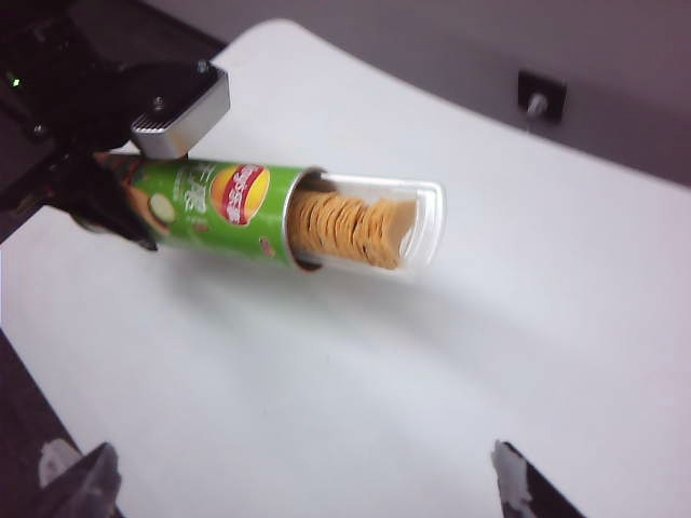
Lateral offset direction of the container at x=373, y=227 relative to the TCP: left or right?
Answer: right
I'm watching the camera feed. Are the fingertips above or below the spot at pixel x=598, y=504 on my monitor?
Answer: above
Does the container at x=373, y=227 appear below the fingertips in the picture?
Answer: no
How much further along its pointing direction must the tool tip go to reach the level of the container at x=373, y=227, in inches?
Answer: 7
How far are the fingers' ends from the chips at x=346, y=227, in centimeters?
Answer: 19
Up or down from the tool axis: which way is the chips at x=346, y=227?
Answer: down
